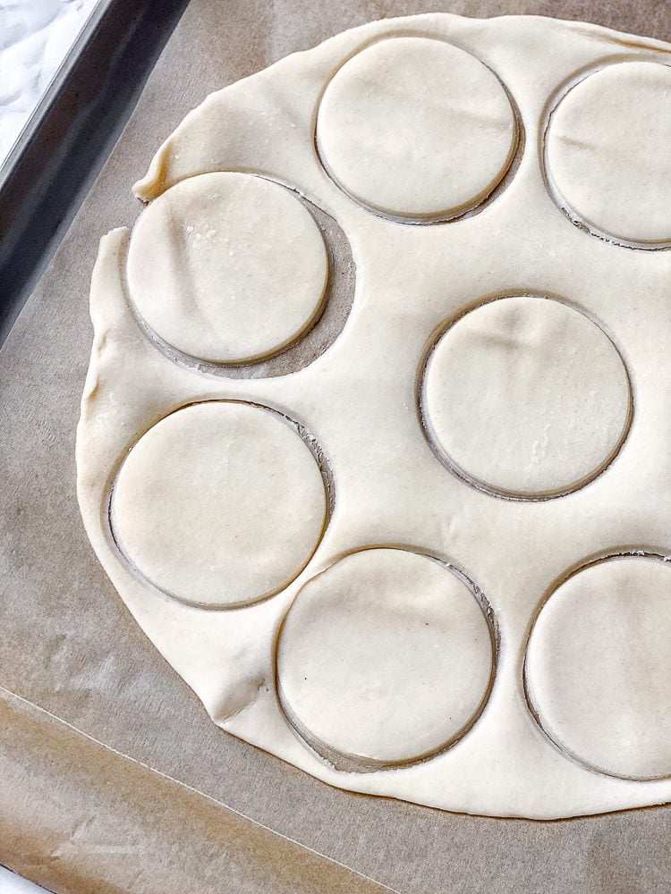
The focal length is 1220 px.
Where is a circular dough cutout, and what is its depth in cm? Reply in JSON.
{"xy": [219, 503], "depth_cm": 44.8}
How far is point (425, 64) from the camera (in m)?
0.48
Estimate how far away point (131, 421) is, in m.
0.46
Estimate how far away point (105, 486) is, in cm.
45.7
